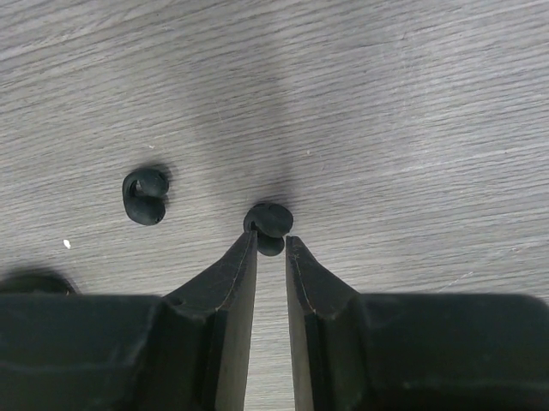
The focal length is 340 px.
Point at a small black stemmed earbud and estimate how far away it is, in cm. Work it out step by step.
Location: (146, 186)
Opposite edges: (145, 168), (145, 224)
Span in the image = 224 − 168 = 56 px
True span ≈ 2.6 cm
Distance from the camera = focal length × true span ÷ span in the image = 340 × 2.6 ÷ 56 = 15.8 cm
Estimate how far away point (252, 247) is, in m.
0.13
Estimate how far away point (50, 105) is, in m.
0.14
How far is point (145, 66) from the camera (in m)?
0.13
